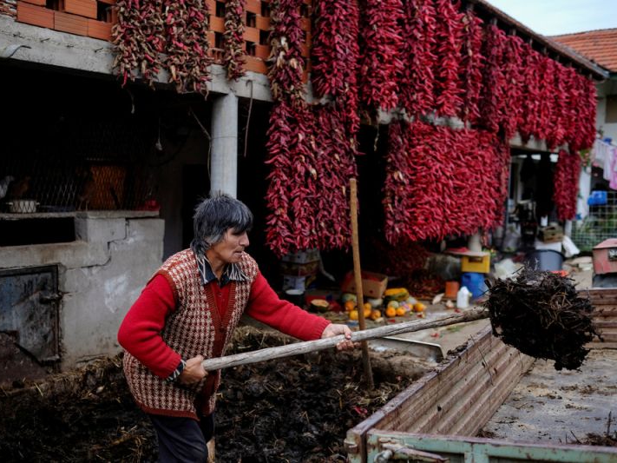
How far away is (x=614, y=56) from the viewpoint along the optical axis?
69.4 feet

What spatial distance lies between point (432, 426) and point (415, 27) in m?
6.34

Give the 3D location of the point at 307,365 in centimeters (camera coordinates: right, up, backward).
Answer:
(-1, -149, -632)

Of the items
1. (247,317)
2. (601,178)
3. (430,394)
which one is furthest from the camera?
(601,178)

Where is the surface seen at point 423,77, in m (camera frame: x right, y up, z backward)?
(1.69, 2.25, -8.38)

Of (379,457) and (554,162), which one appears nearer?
(379,457)

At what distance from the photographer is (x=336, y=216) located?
7.28 m

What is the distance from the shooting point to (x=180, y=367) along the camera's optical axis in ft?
9.50

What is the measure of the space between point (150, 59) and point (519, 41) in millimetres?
8041

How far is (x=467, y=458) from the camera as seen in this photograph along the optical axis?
2298 millimetres

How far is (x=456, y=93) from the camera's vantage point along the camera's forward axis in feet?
30.2

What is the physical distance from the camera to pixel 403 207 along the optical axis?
27.6 feet

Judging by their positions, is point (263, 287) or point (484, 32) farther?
point (484, 32)

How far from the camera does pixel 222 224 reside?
120 inches

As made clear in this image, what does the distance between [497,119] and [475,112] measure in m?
0.71

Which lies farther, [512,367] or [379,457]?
[512,367]

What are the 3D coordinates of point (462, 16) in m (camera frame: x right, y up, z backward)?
(2.43, 3.40, -9.03)

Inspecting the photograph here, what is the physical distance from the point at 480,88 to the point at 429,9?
2.16m

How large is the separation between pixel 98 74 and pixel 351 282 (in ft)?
18.4

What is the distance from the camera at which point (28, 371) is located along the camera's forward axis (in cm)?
536

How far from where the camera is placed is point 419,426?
2.94m

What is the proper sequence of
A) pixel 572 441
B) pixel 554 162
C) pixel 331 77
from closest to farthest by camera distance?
pixel 572 441
pixel 331 77
pixel 554 162

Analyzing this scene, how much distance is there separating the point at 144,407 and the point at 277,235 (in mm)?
3783
